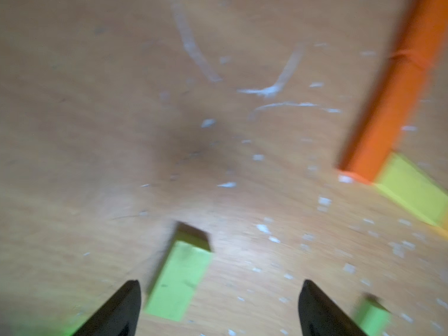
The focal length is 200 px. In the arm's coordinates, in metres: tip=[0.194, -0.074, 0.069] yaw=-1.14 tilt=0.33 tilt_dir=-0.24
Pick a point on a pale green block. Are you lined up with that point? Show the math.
Pale green block: pixel (372, 316)
Spot straight below the gripper: (197, 228)
Offset right in the picture ≈ 0.171 m
Offset up in the picture ≈ -0.100 m
Picture right, in the arm's axes = (cos(yaw), sin(yaw)) = (cos(-1.14), sin(-1.14)) = (0.418, -0.909)
Picture up, in the arm's axes = (-sin(yaw), cos(yaw)) = (0.909, 0.418)
Move = offset right × picture right + offset up × picture up = 0.171 × (0.418, -0.909) + (-0.100) × (0.909, 0.418) = (-0.019, -0.197) m
Goal = tip + move = (0.194, -0.074) + (-0.019, -0.197) = (0.175, -0.271) m
Distance to move = √((-0.019)² + (-0.197)²) = 0.198 m
Lined up (within 0.02 m)? 0.198 ≥ 0.02, so no
